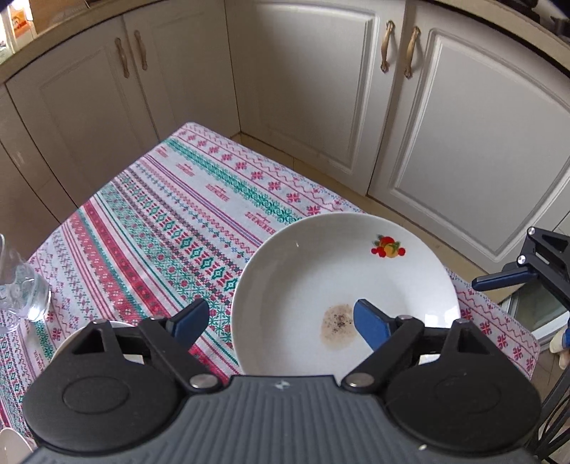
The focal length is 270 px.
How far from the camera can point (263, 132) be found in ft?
3.455

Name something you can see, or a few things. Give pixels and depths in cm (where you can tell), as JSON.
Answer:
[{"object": "glass", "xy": [21, 286]}, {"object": "brown stain", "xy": [338, 327], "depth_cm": 21.3}, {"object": "patterned cloth", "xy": [171, 228], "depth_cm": 28.2}]

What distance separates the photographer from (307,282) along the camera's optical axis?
231mm

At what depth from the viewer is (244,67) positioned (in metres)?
0.845

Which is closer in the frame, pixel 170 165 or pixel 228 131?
pixel 170 165

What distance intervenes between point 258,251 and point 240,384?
0.151 metres

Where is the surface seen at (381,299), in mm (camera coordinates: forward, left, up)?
(221, -88, -52)

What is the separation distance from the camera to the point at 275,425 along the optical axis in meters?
0.045

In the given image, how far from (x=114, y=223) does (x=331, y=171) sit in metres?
0.798

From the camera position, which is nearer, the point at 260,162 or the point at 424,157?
the point at 260,162

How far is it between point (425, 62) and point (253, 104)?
69.7 cm

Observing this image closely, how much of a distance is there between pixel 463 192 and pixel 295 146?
633mm

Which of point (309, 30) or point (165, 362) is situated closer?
point (165, 362)

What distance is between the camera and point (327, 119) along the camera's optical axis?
0.783 meters

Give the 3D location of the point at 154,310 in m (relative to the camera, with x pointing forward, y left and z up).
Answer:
(0.229, 0.123, -0.068)

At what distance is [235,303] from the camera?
185mm

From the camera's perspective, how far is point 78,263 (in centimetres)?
25.8

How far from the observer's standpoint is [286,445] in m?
0.040
